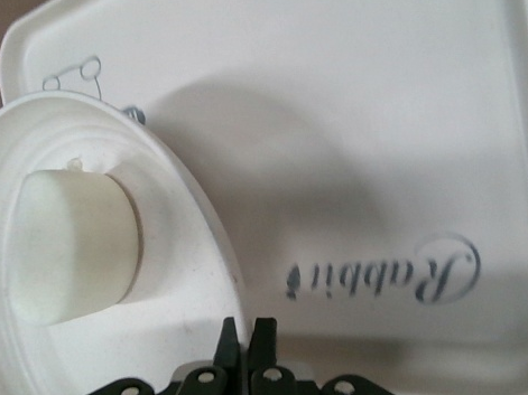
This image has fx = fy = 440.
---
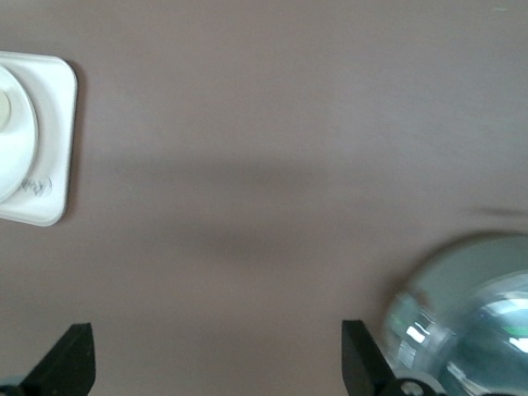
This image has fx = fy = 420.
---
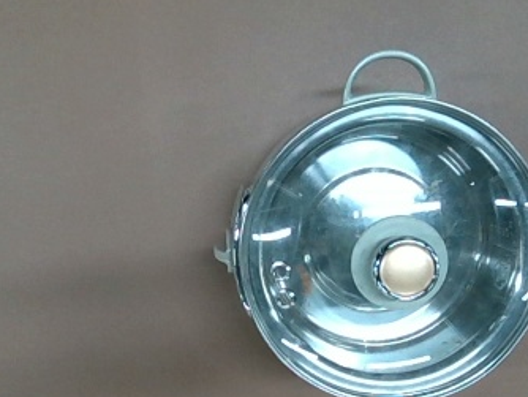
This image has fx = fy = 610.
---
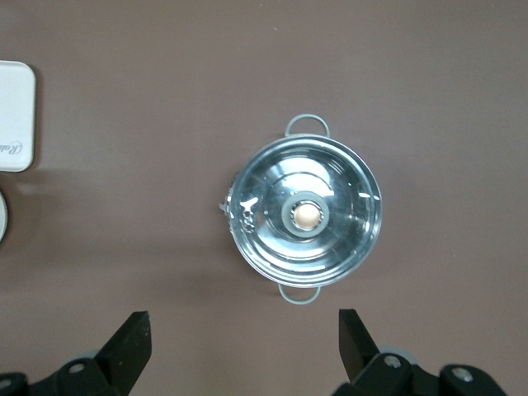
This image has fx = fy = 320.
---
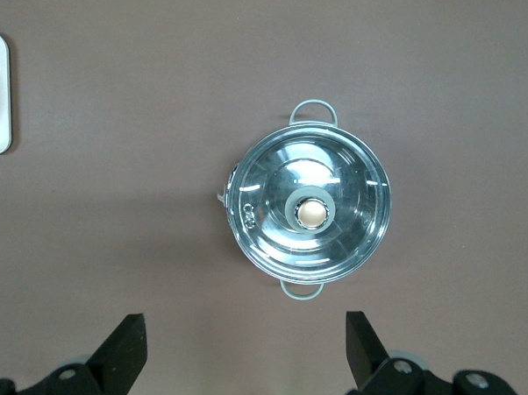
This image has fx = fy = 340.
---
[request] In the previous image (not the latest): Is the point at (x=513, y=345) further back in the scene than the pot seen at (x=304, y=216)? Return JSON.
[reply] {"value": true}
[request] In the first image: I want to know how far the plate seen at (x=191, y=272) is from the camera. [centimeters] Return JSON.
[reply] {"value_cm": 18.6}
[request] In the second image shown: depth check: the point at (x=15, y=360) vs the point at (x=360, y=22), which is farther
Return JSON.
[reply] {"value": "point at (x=15, y=360)"}
